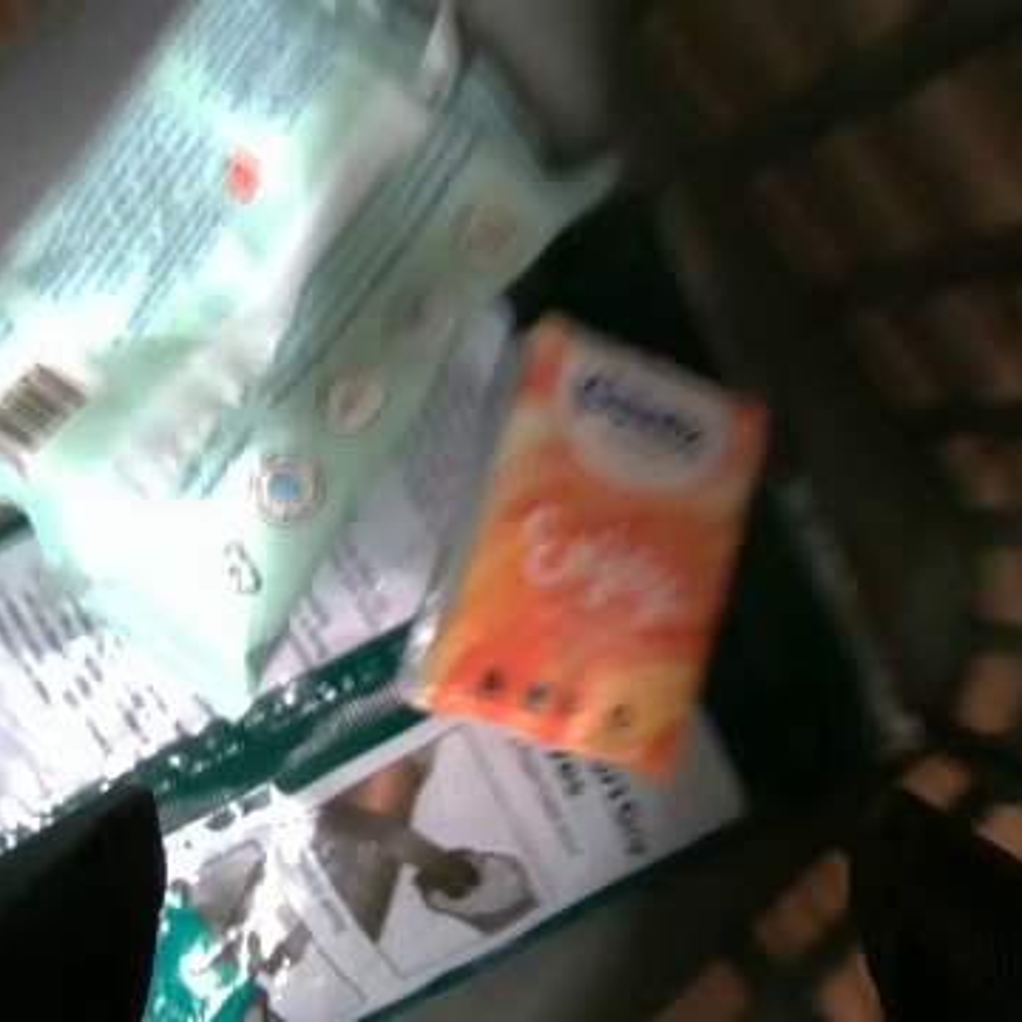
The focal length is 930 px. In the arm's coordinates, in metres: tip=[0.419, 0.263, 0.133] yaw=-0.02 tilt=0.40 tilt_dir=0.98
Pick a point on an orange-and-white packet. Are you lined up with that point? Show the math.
Orange-and-white packet: at (566, 657)
Going straight down, the gripper lands at: (408, 660)
Offset right in the picture ≈ 0.027 m
Offset up in the picture ≈ 0.001 m
Picture right, in the arm's axes = (cos(yaw), sin(yaw)) = (cos(-0.02), sin(-0.02)) = (1.000, -0.020)
Picture up, in the arm's axes = (-sin(yaw), cos(yaw)) = (0.020, 1.000)
Move = offset right * picture right + offset up * picture up = 0.027 * (1.000, -0.020) + 0.001 * (0.020, 1.000) = (0.027, 0.000) m
Goal = tip + move = (0.419, 0.263) + (0.027, 0.000) = (0.446, 0.263) m
Distance to move = sqrt(0.027^2 + 0.000^2) = 0.027 m
Lined up (within 0.02 m)? 0.027 >= 0.02, so no
